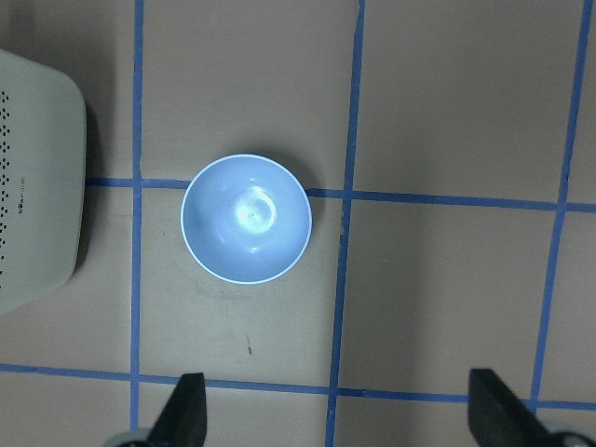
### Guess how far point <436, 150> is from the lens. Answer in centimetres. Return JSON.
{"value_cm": 48.0}

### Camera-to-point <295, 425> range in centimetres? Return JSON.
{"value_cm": 52.5}

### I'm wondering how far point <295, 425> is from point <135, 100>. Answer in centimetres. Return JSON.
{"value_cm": 42.5}

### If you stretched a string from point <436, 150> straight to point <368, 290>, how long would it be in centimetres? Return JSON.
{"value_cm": 17.6}

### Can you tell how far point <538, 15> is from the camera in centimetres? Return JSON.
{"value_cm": 46.1}

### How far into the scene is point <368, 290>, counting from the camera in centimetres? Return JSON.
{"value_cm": 50.3}

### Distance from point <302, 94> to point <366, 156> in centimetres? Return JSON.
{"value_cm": 9.9}

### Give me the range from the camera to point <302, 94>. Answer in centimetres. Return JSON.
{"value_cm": 47.7}

